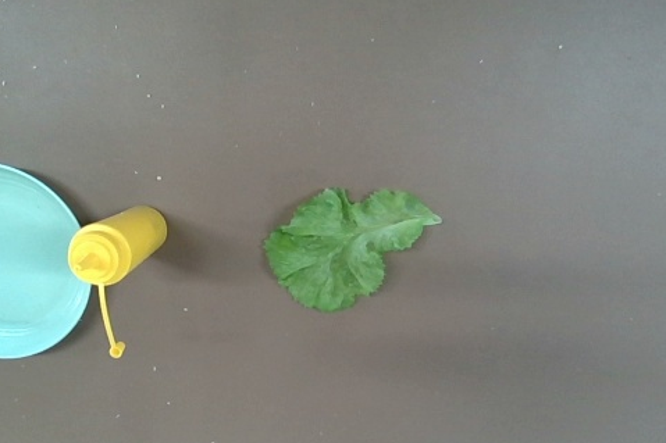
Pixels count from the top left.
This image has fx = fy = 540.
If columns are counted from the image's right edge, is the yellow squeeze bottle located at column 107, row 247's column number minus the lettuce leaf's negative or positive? Positive
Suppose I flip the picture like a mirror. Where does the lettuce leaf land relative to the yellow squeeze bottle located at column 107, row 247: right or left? Left
